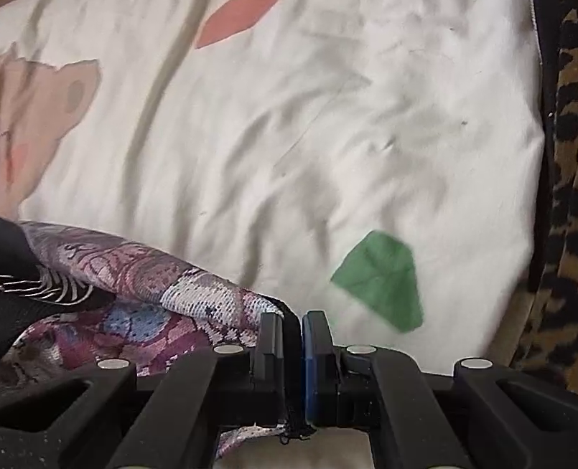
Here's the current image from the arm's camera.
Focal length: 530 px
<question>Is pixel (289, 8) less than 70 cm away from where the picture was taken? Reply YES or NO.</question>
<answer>YES</answer>
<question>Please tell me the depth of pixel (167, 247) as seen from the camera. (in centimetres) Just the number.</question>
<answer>31.8</answer>
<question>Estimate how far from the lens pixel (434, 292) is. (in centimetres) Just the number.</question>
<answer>24.6</answer>
